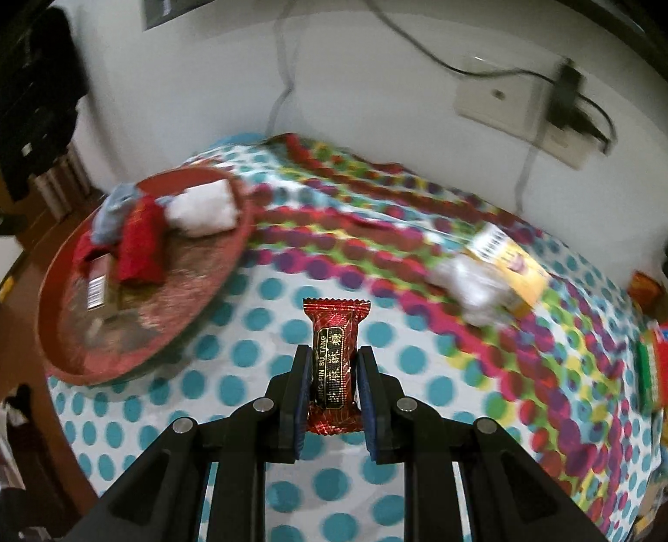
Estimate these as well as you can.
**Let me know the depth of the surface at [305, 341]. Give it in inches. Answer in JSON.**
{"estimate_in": 8.0}

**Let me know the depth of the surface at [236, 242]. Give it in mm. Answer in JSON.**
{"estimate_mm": 219}

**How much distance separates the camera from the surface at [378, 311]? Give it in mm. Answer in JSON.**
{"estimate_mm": 220}

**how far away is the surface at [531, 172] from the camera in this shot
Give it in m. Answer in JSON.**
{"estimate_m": 0.251}

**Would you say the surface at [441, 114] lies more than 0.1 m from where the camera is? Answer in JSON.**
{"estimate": true}

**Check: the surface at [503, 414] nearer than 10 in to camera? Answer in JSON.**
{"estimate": true}

